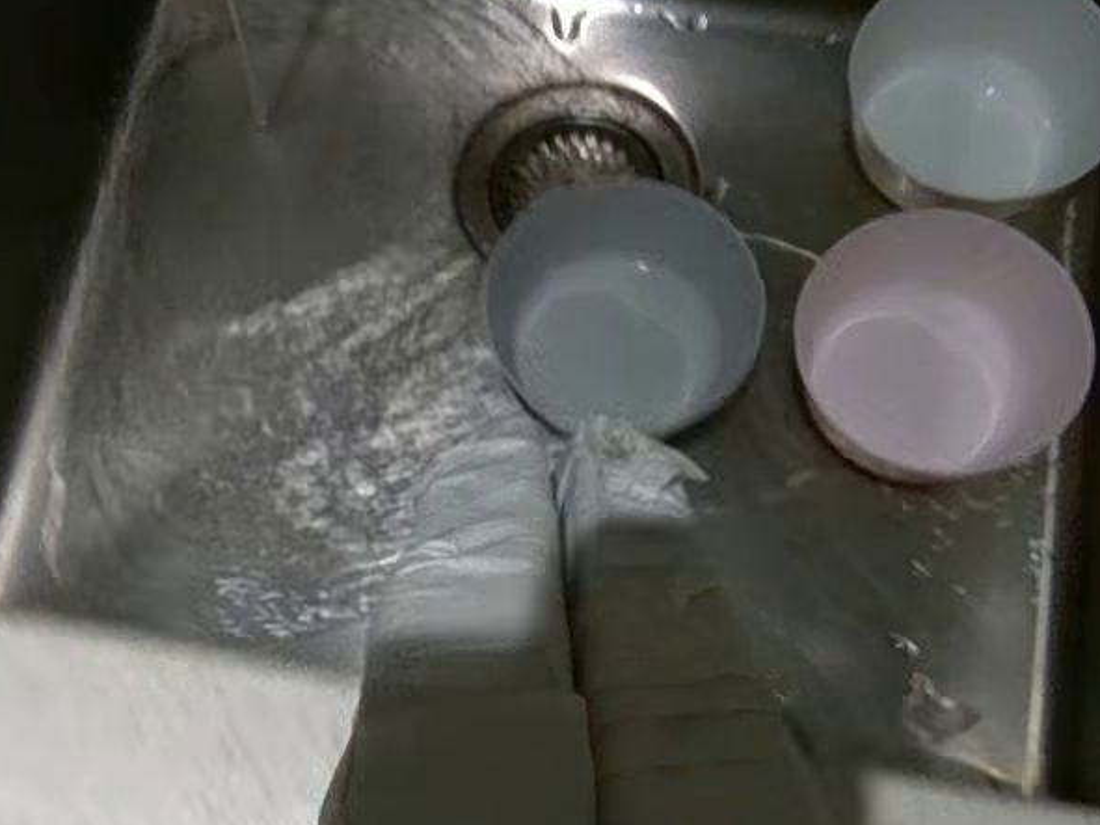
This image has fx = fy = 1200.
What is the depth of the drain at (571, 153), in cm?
59.7
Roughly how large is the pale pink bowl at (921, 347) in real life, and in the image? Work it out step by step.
True span: about 12.1 cm
Edge pixels: (800, 377), (1084, 308)
Span in pixels = sqrt((1084 - 800)^2 + (377 - 308)^2) = 292 px
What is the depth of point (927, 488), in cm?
54.5
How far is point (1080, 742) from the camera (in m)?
0.49
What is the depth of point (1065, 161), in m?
0.55
